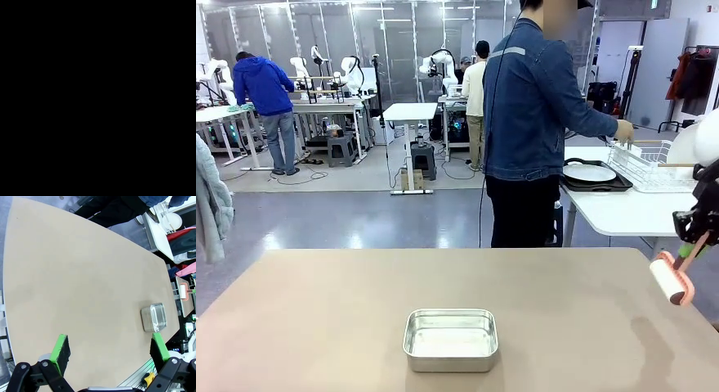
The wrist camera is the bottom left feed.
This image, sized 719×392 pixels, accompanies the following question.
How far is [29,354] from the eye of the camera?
0.878 ft

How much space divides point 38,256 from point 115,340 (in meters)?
0.35

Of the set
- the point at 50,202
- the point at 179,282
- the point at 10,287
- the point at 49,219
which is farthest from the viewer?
the point at 179,282

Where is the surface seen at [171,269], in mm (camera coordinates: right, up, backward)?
(1083, 373, -1998)

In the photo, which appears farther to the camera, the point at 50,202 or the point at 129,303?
the point at 50,202

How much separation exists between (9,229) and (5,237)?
2.3 centimetres

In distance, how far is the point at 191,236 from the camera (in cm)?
158.6

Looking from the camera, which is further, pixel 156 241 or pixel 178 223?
pixel 178 223

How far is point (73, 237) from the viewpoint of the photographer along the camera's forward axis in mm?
439

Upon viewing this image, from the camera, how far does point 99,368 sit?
0.39 m

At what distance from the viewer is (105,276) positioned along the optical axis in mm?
508

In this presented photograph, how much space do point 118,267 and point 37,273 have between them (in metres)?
0.35

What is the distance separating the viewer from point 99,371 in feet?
1.27

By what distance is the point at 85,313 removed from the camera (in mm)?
408

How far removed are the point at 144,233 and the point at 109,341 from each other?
12.408 feet

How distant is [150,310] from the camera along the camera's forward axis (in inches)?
23.17

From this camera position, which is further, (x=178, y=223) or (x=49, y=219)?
(x=178, y=223)

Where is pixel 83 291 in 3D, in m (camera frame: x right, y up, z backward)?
(-0.041, 0.006, -0.420)

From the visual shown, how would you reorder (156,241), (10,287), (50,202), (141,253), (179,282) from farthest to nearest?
1. (179,282)
2. (50,202)
3. (156,241)
4. (141,253)
5. (10,287)

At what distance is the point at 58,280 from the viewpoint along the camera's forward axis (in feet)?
1.21

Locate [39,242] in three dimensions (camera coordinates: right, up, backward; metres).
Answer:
(-0.151, 0.132, -0.347)

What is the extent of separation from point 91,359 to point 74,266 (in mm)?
264

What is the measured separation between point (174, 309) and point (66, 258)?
3.263 feet
